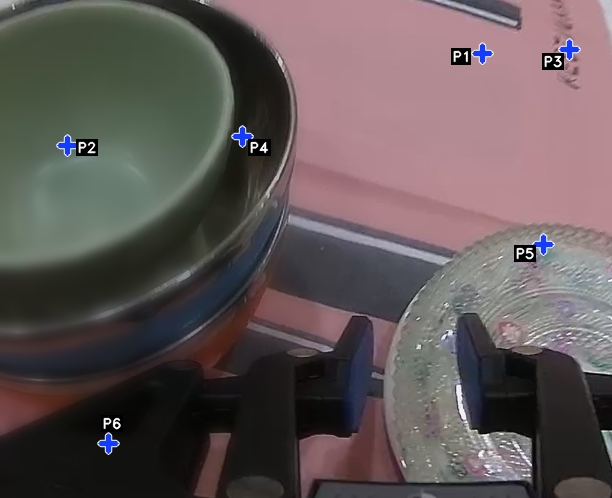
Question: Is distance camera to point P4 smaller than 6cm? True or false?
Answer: False.

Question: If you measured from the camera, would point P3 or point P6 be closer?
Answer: Point P6.

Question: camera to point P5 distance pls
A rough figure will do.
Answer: 21cm.

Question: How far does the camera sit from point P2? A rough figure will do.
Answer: 17cm.

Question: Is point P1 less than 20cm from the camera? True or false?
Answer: False.

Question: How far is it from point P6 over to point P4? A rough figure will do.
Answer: 9cm.

